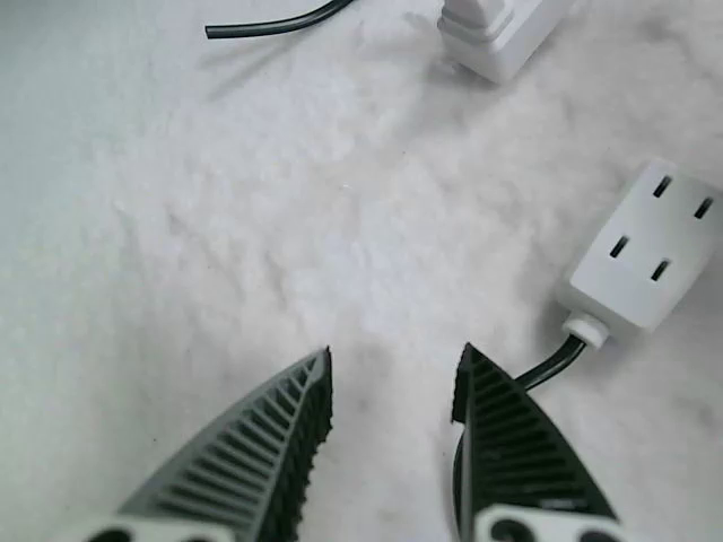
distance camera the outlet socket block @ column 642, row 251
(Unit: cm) 13.8 centimetres.
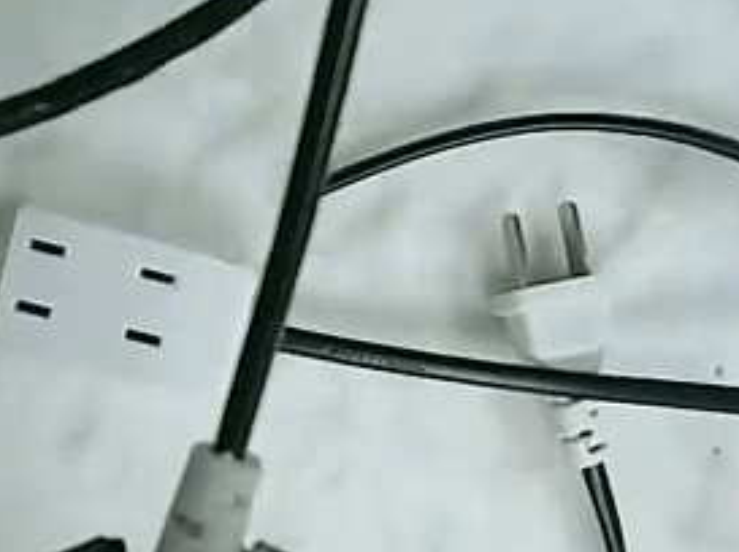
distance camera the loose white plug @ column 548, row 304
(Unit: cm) 24.8 centimetres.
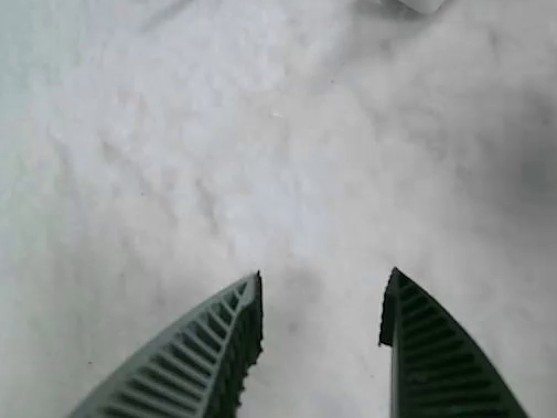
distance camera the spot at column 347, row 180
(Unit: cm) 17.4 centimetres.
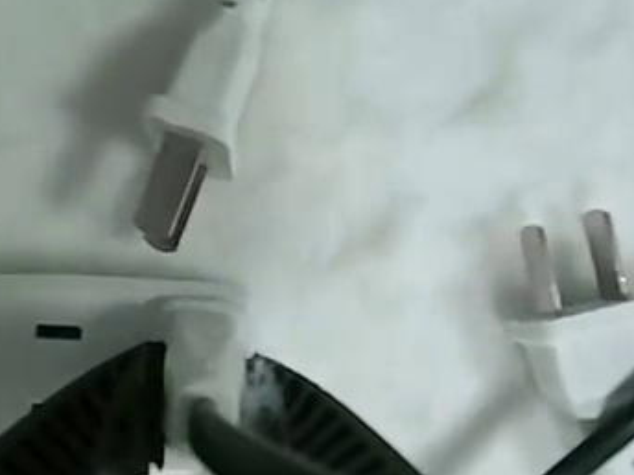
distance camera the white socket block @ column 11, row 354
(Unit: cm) 13.6 centimetres.
